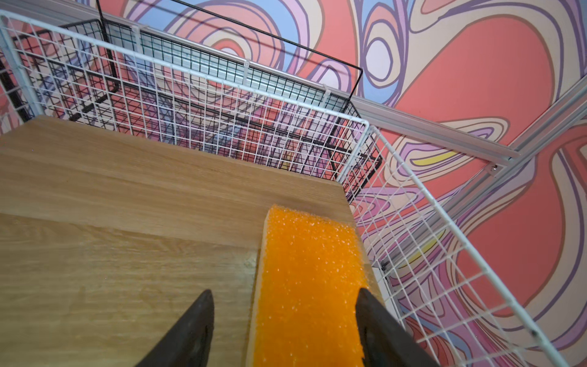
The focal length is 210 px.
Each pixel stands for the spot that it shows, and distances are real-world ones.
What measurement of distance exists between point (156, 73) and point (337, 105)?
0.996 feet

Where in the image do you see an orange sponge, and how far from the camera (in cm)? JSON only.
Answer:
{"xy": [311, 279], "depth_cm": 12.2}

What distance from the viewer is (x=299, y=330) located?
10.1 centimetres

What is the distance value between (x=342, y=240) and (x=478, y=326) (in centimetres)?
57.8

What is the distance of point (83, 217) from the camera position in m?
0.129

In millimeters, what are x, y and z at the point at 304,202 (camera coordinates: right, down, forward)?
(22, 18, 199)

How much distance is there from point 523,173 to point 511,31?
0.280 m

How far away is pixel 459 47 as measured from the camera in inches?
13.52

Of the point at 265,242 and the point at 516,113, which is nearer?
the point at 265,242

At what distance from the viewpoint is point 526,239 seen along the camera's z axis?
16.47 inches

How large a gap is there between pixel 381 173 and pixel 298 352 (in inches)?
18.98

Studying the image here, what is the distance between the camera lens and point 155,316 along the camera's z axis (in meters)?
0.105

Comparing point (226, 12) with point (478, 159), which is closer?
point (226, 12)

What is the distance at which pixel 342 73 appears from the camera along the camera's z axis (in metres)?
0.366

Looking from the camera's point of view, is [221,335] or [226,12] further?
[226,12]

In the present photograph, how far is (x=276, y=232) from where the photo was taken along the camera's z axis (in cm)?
14.0

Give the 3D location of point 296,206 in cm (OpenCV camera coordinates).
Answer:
(1.3, 2.1, 19.1)

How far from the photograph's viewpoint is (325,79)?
14.63 inches
